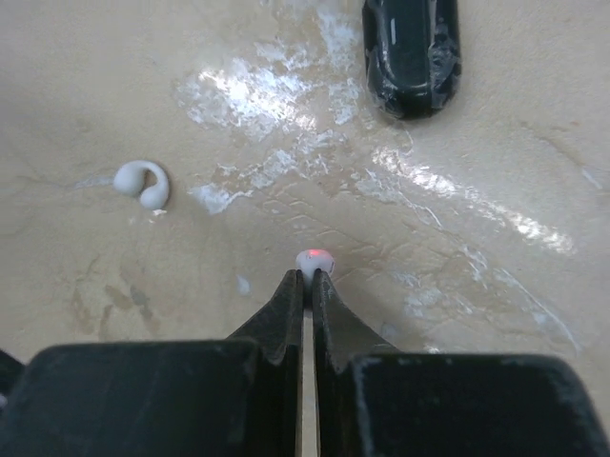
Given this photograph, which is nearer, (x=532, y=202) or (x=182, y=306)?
(x=532, y=202)

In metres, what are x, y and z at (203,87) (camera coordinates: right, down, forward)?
(-0.056, -0.075, 0.191)

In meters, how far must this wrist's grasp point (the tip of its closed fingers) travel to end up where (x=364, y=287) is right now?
0.042

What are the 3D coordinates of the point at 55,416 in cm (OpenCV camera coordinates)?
(-2.1, 1.5, 3.0)

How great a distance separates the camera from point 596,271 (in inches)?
6.42

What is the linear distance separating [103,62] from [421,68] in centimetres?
16.7

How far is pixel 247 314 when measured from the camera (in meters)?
0.192

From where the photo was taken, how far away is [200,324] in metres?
0.197

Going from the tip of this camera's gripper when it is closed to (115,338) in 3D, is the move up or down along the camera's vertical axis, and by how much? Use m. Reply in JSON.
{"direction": "down", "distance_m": 0.040}

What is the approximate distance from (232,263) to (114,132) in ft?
0.315

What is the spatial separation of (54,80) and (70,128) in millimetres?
28

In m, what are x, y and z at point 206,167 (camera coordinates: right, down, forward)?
(-0.055, -0.035, 0.193)

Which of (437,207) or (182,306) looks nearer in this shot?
(437,207)

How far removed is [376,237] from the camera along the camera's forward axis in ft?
0.588

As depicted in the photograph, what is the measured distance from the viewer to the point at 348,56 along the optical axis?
177 mm

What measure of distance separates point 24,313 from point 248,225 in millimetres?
148

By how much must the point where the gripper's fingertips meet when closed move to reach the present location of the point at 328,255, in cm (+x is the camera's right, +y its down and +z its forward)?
(0.8, -0.9, 0.9)

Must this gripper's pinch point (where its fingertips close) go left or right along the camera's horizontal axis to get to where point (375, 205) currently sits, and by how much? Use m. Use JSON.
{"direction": "right", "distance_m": 0.031}

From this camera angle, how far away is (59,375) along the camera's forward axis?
3.2 cm

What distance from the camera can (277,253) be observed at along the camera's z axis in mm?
188

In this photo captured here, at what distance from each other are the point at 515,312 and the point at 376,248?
0.069m

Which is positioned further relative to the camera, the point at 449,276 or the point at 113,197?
the point at 113,197

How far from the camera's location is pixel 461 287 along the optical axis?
17.3 centimetres

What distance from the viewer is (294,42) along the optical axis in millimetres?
182

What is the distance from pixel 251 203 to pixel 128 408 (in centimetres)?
16.2
